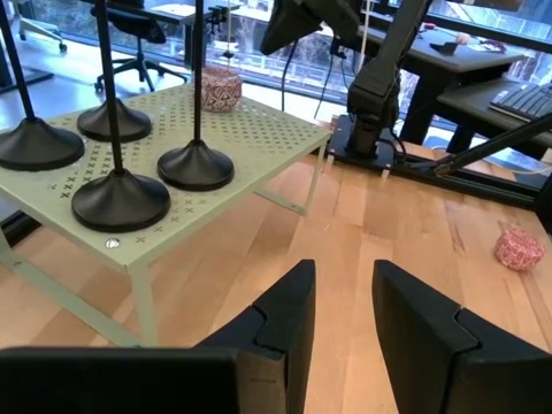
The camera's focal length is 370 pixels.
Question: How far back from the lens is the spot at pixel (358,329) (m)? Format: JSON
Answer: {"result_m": 0.405}

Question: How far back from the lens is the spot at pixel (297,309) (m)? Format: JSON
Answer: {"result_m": 0.072}

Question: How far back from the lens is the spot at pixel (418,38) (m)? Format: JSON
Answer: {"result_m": 1.137}

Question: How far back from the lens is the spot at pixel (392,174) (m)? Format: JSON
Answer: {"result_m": 0.708}

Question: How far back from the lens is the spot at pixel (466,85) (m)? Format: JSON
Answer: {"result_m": 1.073}

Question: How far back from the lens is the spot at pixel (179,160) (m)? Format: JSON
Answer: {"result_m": 0.339}

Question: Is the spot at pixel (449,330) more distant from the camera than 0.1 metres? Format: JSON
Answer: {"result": false}

